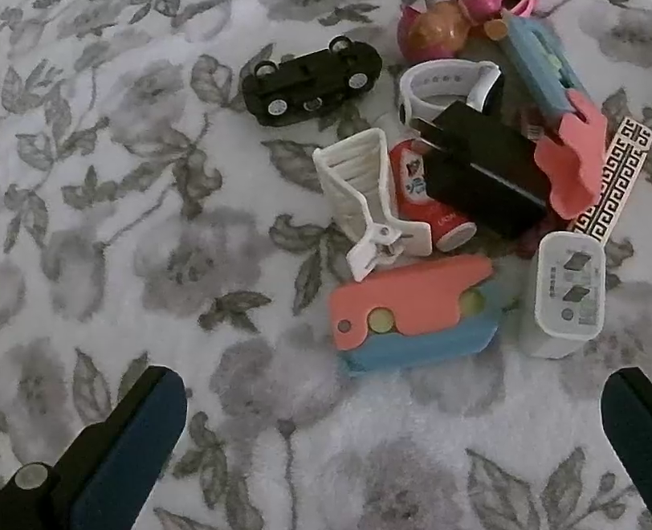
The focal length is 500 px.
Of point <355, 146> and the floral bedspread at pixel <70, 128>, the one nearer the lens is point <355, 146>.
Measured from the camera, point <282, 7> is 29.9cm away.
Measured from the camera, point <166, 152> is 27.8cm away.
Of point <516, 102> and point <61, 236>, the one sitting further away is point <61, 236>.
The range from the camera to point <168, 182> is 27.0cm.
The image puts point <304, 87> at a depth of 24.5cm.
